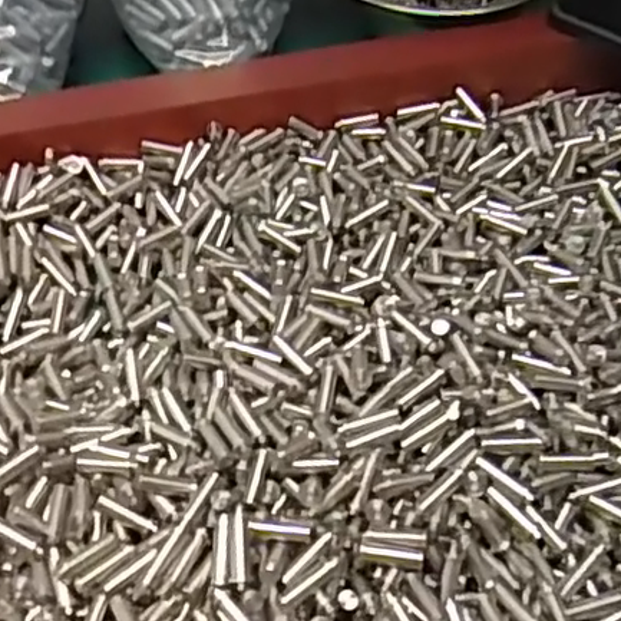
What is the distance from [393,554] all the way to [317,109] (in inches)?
8.87

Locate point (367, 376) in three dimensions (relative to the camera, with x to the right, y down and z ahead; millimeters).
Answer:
(19, 22, 287)

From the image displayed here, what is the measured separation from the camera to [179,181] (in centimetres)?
38.2

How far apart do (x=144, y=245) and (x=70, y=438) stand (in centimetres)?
10.1

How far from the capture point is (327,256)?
0.348m

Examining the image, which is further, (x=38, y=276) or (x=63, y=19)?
(x=63, y=19)

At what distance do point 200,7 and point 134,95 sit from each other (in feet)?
0.174

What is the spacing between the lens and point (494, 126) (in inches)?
15.72

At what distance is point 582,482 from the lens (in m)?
0.282

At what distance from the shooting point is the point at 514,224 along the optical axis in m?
0.369

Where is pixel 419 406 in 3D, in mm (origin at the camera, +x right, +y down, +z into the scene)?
(36, 32, 283)

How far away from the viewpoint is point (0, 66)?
1.308 feet

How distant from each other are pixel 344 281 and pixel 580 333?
9.1 cm

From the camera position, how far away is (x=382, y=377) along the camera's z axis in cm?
29.0

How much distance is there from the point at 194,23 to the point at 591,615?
0.310 m

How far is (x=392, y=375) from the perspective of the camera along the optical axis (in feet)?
0.958

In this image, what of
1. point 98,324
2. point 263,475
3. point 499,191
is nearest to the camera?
point 263,475

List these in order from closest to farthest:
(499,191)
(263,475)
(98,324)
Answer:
(263,475) < (98,324) < (499,191)

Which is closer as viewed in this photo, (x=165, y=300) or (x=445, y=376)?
(x=445, y=376)

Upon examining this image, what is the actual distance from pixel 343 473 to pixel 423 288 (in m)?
0.090

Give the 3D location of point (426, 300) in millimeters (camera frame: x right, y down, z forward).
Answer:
(44, -4, 326)

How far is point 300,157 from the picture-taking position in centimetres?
39.3
